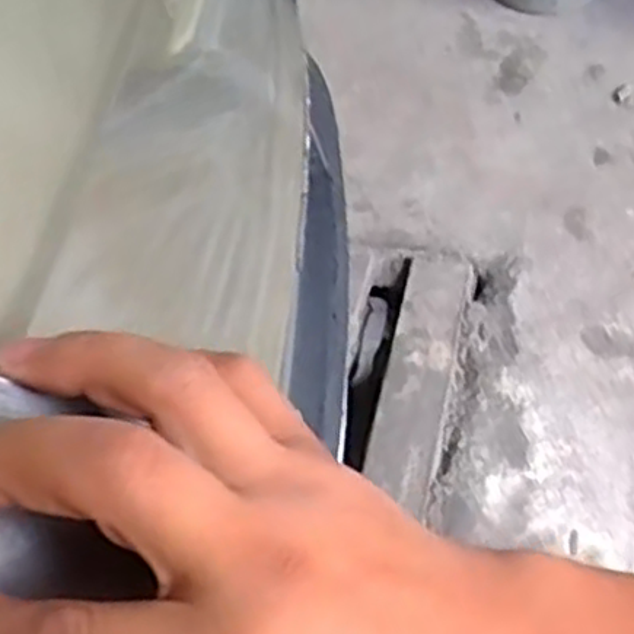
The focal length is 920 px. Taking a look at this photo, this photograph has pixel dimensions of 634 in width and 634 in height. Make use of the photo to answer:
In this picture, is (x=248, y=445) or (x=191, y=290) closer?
(x=248, y=445)

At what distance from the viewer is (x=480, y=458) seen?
138.4 cm

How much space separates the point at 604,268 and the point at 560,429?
0.996 ft

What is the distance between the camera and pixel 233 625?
0.639ft

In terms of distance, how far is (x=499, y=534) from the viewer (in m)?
1.32

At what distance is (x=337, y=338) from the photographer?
78.9 centimetres

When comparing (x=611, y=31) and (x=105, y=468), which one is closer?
(x=105, y=468)

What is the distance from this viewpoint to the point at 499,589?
0.777ft

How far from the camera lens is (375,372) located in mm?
1474

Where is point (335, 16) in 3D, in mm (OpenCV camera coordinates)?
(41, -639, 1943)

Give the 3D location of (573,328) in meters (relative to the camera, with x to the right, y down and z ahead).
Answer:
(0.419, 0.019, 1.485)

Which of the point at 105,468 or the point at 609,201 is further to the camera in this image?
the point at 609,201

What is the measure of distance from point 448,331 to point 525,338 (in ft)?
0.41

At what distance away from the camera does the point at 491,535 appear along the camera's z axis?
4.316ft

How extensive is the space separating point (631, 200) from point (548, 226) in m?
0.16

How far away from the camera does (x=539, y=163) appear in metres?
1.65

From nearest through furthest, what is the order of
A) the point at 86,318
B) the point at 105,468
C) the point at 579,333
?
the point at 105,468
the point at 86,318
the point at 579,333

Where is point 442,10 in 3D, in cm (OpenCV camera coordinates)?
(25.6, -62.3, 184.9)

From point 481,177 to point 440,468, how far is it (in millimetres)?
568

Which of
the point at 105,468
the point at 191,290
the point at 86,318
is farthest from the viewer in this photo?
the point at 191,290

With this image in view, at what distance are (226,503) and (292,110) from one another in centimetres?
50.9

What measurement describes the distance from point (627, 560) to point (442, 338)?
17.17 inches

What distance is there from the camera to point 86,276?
0.40 metres
